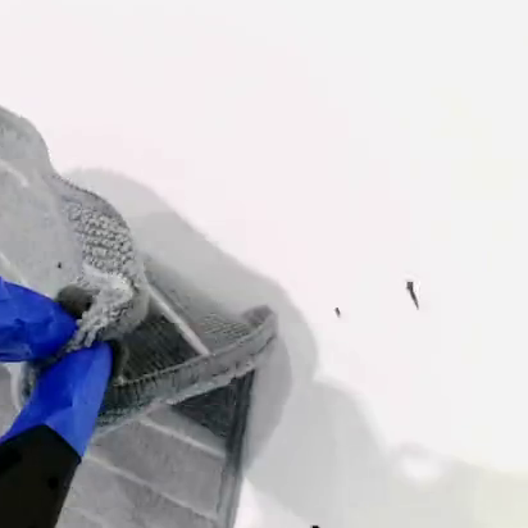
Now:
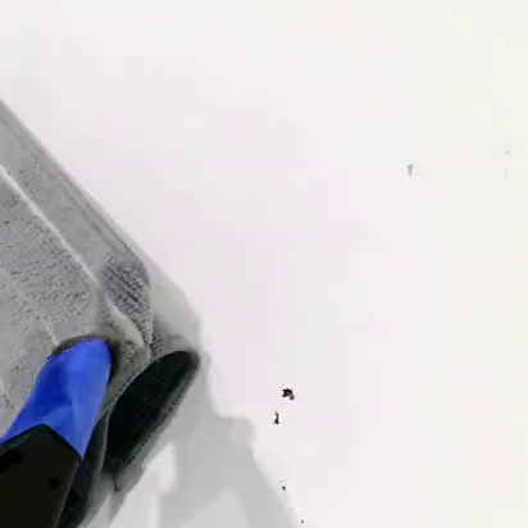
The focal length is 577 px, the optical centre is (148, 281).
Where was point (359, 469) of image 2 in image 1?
out of view
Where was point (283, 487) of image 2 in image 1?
out of view
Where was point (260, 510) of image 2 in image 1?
out of view
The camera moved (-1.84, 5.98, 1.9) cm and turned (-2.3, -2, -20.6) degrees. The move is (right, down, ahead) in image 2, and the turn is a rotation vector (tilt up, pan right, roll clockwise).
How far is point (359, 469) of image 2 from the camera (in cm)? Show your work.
In image 1: out of view, so can't triangulate
Estimated depth ≈ 16.7 cm
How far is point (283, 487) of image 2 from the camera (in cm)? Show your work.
In image 1: out of view, so can't triangulate
Estimated depth ≈ 17.9 cm
